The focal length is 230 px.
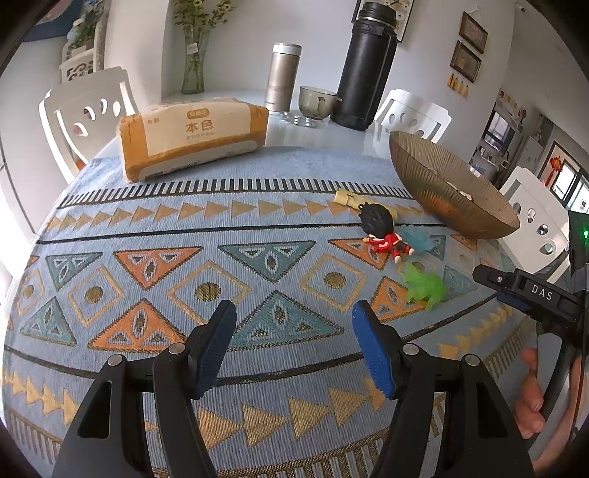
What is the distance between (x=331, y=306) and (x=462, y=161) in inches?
17.16

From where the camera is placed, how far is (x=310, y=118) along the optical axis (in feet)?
1.659

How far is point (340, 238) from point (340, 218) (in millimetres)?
32

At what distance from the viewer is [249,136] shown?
10.92 inches

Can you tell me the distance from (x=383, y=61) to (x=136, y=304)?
641 millimetres

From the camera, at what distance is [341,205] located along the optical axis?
258 mm

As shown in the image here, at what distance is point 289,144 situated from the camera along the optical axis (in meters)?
0.362

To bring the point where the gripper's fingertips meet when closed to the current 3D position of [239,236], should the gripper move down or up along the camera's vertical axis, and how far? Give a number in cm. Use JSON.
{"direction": "up", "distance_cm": 4.2}

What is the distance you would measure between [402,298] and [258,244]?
0.442 feet

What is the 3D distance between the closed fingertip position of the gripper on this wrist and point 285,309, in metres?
0.028

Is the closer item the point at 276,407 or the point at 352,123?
the point at 276,407

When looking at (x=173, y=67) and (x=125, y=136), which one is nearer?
(x=125, y=136)

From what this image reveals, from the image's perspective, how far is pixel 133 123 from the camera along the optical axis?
6.85 inches

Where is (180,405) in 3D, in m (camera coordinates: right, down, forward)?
(-0.032, 0.046, 0.047)

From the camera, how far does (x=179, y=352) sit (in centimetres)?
7.0

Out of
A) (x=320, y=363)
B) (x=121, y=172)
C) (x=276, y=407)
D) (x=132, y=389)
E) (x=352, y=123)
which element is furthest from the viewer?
(x=352, y=123)

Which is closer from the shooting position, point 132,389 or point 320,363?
point 132,389

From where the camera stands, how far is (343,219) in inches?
9.43

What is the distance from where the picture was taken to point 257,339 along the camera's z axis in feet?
0.447

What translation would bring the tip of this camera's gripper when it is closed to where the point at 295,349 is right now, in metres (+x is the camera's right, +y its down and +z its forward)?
(0.002, 0.033, 0.006)

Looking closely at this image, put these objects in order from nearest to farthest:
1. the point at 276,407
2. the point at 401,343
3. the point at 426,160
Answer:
the point at 401,343 < the point at 276,407 < the point at 426,160

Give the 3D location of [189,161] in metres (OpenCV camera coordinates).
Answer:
(-0.127, -0.104, 0.247)

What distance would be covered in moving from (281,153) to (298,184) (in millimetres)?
92

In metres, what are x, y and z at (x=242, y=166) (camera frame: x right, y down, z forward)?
(-0.066, -0.105, 0.282)

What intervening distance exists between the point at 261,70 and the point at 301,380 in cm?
97.7

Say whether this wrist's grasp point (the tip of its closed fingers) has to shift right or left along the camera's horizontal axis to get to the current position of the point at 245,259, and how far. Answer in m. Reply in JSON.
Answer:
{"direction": "left", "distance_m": 0.037}

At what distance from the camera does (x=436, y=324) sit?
164 millimetres
